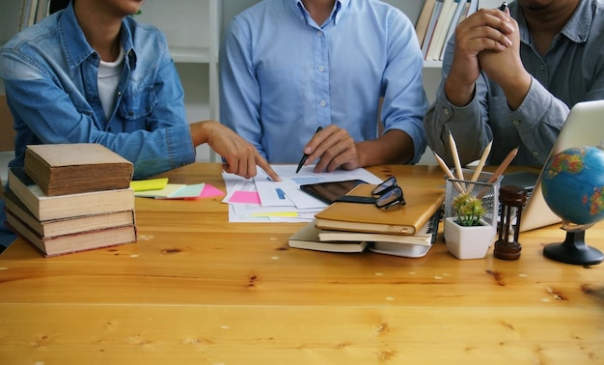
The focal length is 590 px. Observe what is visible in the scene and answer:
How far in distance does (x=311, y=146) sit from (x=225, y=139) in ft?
0.70

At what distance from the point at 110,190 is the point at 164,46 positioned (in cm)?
83

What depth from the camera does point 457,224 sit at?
92cm

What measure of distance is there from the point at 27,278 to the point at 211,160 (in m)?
1.72

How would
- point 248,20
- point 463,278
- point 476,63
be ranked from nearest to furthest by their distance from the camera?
point 463,278 < point 476,63 < point 248,20

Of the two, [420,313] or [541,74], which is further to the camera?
[541,74]

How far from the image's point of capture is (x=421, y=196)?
39.9 inches

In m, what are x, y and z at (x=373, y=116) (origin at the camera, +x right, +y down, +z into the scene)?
(0.24, -0.22, 2.01)

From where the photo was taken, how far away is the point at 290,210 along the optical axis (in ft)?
3.71

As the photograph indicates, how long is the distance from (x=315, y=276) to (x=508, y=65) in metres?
0.75

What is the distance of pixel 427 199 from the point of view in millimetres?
994

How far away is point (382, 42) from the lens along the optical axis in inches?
77.3

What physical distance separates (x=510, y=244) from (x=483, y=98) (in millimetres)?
817

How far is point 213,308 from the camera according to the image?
72cm

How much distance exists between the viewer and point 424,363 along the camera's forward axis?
2.02 ft

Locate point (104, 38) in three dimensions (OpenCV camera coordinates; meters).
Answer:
(-0.51, -0.38, 1.54)

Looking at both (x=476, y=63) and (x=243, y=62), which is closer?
(x=476, y=63)

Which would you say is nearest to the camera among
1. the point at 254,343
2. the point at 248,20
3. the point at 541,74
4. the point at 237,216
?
the point at 254,343

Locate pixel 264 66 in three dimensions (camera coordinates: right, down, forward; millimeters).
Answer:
(-122, -381, 1936)

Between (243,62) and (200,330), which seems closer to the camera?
(200,330)

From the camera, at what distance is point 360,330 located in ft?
2.23

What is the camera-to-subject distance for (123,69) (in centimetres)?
155

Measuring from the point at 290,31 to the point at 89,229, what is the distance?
48.2 inches
